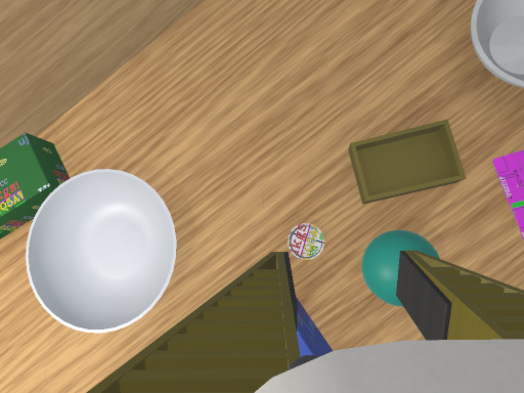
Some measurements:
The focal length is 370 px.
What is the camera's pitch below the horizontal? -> approximately 79°
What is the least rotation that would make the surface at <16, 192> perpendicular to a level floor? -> approximately 90°
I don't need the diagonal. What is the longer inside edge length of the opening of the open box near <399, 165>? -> approximately 8.4 centimetres
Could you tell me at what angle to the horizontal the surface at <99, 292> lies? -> approximately 29°
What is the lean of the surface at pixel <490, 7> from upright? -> approximately 37°
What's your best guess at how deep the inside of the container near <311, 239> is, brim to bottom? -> approximately 1.1 centimetres
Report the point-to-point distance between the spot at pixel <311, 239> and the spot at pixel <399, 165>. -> approximately 11.5 centimetres
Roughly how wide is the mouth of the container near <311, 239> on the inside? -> approximately 3.3 centimetres
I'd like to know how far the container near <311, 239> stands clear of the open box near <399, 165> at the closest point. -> approximately 5.0 centimetres
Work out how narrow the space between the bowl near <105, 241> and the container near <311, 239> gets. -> approximately 10.8 centimetres
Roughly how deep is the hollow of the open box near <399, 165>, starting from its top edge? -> approximately 2.1 centimetres
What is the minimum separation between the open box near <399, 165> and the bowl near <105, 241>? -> approximately 18.3 centimetres
